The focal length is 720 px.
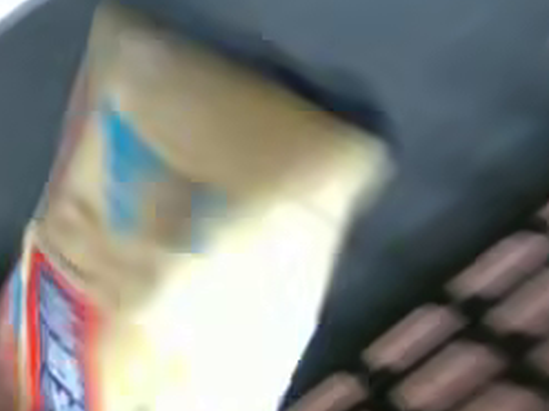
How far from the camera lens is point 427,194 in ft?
0.87

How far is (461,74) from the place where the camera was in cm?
25.7

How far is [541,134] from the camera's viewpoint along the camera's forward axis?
0.26 m

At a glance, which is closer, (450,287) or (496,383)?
(496,383)

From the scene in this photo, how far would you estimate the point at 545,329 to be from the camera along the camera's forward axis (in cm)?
21.5

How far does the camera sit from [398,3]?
9.80 inches

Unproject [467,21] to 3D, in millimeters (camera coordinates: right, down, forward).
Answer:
(61, -60, 253)

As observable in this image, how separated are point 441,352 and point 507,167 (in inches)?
2.80

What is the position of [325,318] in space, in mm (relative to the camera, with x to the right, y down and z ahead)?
(17, 41, 266)

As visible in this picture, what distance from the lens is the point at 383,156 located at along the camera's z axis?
259mm

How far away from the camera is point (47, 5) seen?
22.5 centimetres

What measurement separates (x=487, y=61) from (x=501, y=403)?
0.372 feet

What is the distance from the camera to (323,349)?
0.26 metres

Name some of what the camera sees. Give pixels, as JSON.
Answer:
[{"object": "yellow packet", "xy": [185, 249]}]

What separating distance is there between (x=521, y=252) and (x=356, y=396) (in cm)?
6.8

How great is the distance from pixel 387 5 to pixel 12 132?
0.13 m
